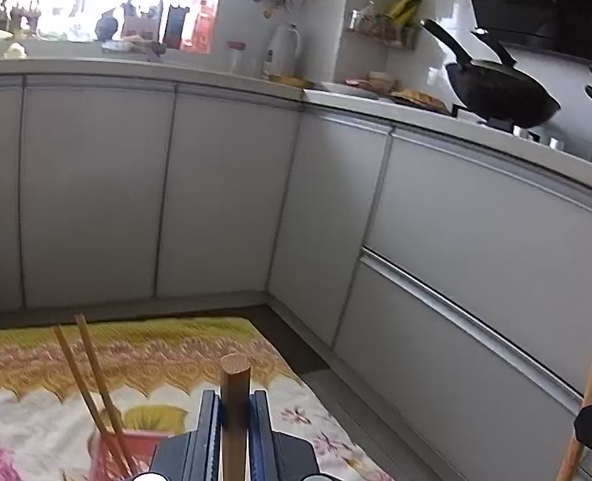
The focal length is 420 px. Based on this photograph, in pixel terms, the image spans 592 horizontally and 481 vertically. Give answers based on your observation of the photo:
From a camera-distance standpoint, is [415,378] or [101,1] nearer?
[415,378]

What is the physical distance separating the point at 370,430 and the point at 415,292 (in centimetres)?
39.2

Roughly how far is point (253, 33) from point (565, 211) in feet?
4.682

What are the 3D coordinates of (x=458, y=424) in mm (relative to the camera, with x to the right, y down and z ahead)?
(370, 386, 817)

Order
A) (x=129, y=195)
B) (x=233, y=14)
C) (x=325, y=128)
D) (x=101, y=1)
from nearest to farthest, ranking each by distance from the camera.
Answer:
(x=129, y=195) < (x=325, y=128) < (x=101, y=1) < (x=233, y=14)

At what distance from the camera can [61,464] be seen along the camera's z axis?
375 millimetres

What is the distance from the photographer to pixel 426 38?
1513 mm

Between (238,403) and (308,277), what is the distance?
1173mm

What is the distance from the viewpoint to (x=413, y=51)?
5.147 feet

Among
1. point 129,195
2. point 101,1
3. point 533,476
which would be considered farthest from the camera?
point 101,1

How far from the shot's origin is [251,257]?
139.1 centimetres

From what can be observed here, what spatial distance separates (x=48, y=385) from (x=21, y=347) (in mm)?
103

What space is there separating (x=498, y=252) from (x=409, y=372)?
1.195 ft

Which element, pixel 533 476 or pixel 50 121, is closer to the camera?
pixel 533 476

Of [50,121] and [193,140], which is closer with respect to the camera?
[50,121]

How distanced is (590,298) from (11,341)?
965mm

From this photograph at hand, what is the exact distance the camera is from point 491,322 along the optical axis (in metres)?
0.773

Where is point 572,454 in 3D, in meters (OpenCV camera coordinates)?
(0.132, 0.089, 0.144)

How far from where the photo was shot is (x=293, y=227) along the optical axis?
133.7cm

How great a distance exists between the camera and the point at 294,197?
4.361ft

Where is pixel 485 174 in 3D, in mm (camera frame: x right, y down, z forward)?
(384, -142, 789)

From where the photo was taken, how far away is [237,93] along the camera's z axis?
3.775ft

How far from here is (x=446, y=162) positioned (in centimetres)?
86.9
